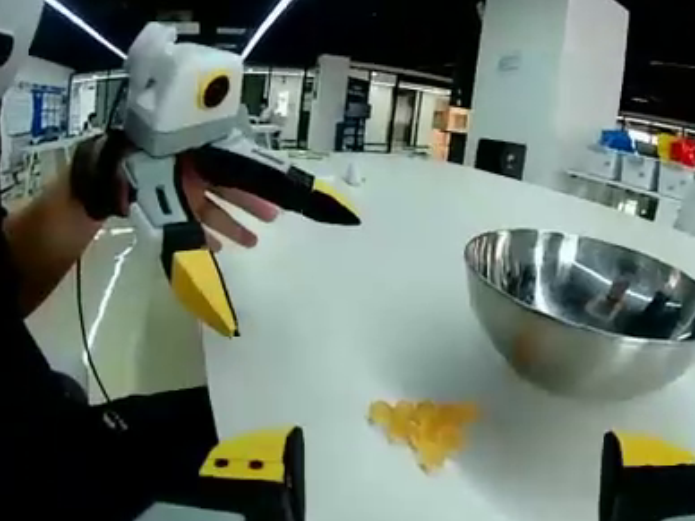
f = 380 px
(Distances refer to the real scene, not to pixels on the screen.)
[INFO] direct distance the spot at (172, 162)–the spot at (450, 516): 0.250 m
[INFO] the spot at (464, 391) vs the spot at (568, 153) farther: the spot at (568, 153)
[INFO] extra depth of the spot at (260, 316) over the spot at (183, 237): 0.154 m
[INFO] the spot at (360, 478) vs the spot at (450, 516) farther: the spot at (360, 478)
[INFO] distance camera to the spot at (172, 162): 0.215 m
[INFO] estimated 3D distance, the spot at (568, 153) to the spot at (183, 237): 3.048 m
